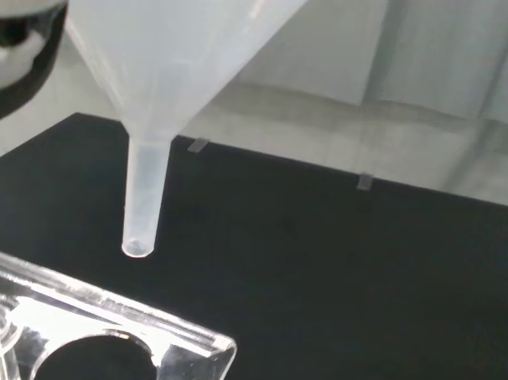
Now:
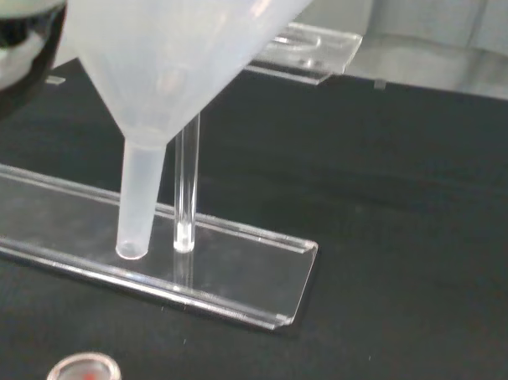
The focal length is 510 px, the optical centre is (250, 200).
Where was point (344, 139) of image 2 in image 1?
[305, 283]
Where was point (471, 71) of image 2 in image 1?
[482, 145]
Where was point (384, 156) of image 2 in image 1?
[348, 315]
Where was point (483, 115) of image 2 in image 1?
[483, 235]
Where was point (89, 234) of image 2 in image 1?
out of view
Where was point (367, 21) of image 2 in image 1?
[364, 87]
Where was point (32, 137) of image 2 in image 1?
out of view
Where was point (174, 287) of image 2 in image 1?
out of view
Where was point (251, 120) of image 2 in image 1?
[197, 250]
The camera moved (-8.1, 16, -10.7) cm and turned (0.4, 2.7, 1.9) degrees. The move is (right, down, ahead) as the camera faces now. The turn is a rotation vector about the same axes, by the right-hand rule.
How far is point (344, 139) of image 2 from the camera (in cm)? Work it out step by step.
Match in image 1: (305, 283)
Lens distortion: small
Corrected for the turn = (305, 283) rotated by (-0.4, -2.7, -1.9) degrees = (284, 285)
Parallax in y = 285 - 139 = 146 px
Pixels from centre = 285 - 200 = 85 px
Depth = (focal length * move down - pixels from centre * move ahead) / parallax = (510 * 16 - 85 * (-10.7)) / 146 = (8160 - (-909.5)) / 146 = 9069.5 / 146 = 62.1 cm
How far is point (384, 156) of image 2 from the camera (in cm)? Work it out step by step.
Match in image 1: (348, 315)
Lens distortion: small
Corrected for the turn = (348, 315) rotated by (-0.4, -2.7, -1.9) degrees = (327, 315)
Parallax in y = 315 - 156 = 159 px
Pixels from centre = 315 - 200 = 115 px
Depth = (focal length * move down - pixels from centre * move ahead) / parallax = (510 * 16 - 115 * (-10.7)) / 159 = (8160 - (-1230.5)) / 159 = 9390.5 / 159 = 59.1 cm
